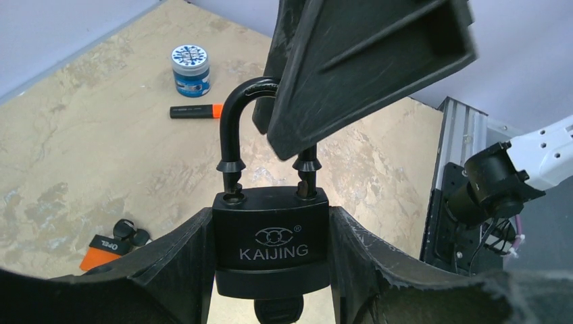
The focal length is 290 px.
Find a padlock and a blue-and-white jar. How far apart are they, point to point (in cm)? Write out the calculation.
Padlock: pixel (269, 219), depth ~ 12.0 cm
Blue-and-white jar: pixel (190, 60), depth ~ 49.3 cm
Difference in the image plane ~ 25.8 cm
Depth difference = 49.3 - 12.0 = 37.3 cm
Straight-line distance = sqrt(difference in the image plane**2 + depth difference**2) = sqrt(25.8**2 + 37.3**2) = 45.4 cm
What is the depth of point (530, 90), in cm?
57.6
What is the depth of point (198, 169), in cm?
46.0
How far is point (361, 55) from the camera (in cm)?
10.5
